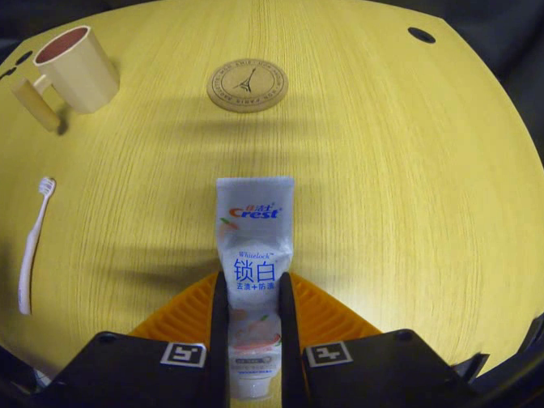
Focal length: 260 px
Quick check: width of the brown coaster located at (248,82) in millimeters? No need to be exact.
89 millimetres.

